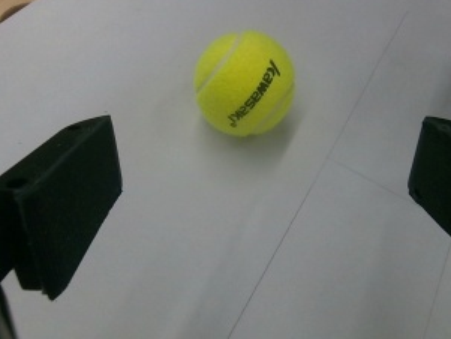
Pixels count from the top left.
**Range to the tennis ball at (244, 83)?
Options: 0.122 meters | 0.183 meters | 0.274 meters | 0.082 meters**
0.183 meters

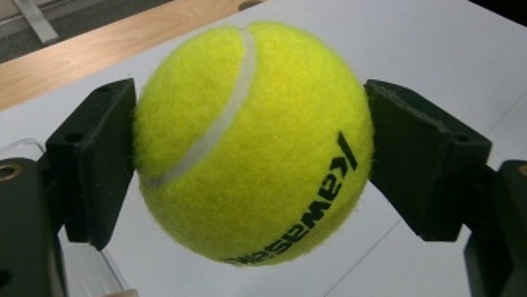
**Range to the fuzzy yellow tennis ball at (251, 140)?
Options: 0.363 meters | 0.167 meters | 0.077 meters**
0.077 meters

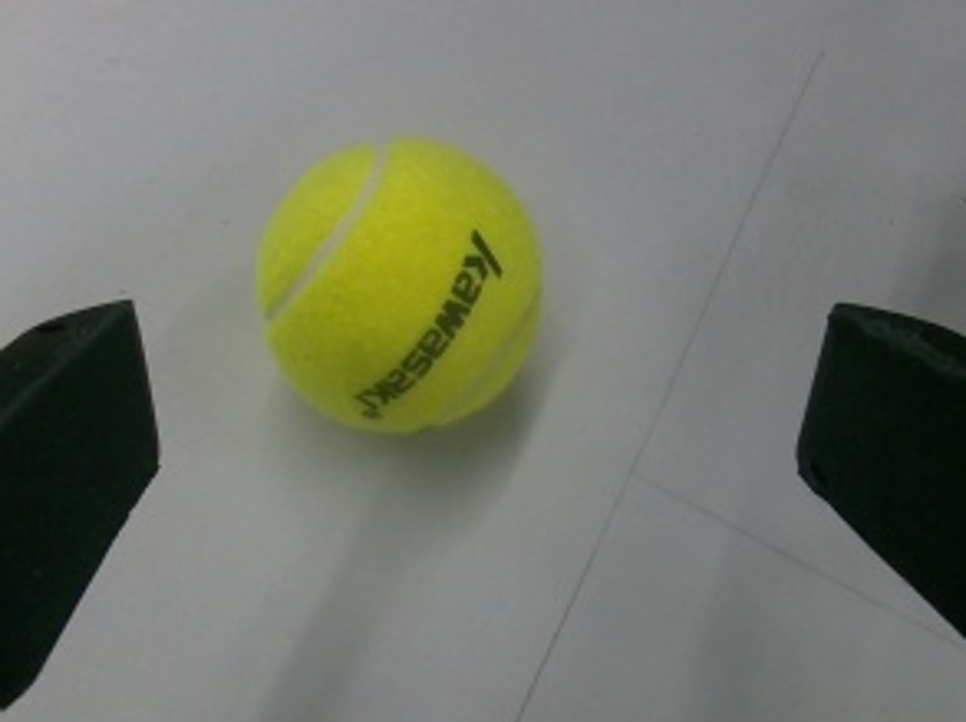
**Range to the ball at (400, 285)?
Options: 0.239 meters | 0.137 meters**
0.137 meters

